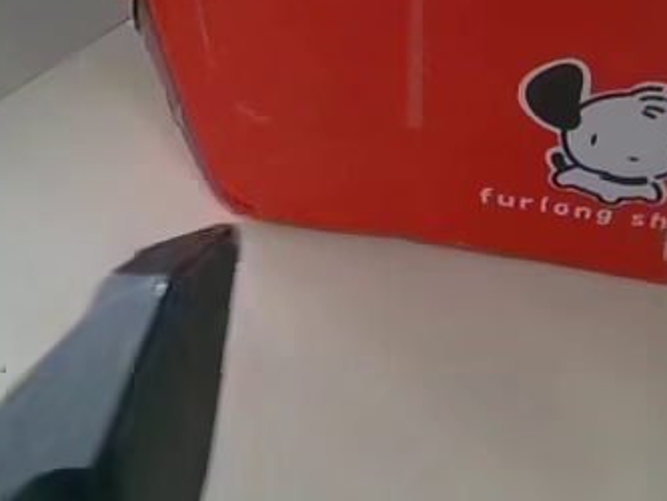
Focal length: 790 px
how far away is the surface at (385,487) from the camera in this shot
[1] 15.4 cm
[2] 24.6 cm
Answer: 1
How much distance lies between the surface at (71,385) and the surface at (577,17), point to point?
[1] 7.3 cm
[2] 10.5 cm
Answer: 2
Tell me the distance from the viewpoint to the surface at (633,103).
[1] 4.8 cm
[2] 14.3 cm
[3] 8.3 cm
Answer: 2
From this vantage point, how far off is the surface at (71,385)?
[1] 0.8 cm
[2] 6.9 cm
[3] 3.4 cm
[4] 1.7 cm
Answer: 2
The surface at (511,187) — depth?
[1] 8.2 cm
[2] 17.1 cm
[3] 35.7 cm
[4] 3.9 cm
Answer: 2
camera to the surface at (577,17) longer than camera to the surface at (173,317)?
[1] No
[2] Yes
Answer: 2
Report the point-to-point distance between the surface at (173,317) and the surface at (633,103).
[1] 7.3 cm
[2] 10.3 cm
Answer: 2
